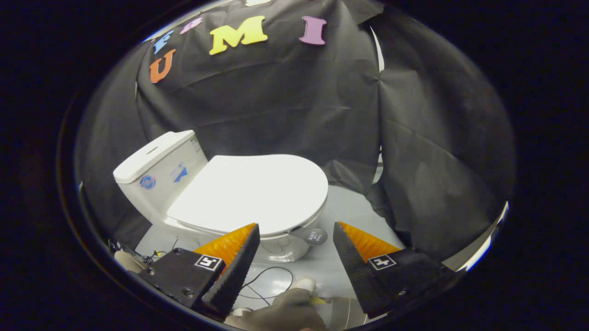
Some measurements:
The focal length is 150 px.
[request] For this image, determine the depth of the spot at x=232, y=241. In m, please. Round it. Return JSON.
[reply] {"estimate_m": 0.11}
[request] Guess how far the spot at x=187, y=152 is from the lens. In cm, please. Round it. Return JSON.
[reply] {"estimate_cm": 46}
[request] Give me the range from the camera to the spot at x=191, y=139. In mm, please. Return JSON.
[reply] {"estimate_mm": 485}
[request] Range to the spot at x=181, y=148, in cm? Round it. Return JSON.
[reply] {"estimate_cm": 42}
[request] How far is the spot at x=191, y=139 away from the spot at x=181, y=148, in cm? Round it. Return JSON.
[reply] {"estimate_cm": 8}
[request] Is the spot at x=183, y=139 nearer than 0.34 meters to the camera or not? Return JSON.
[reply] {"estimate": false}
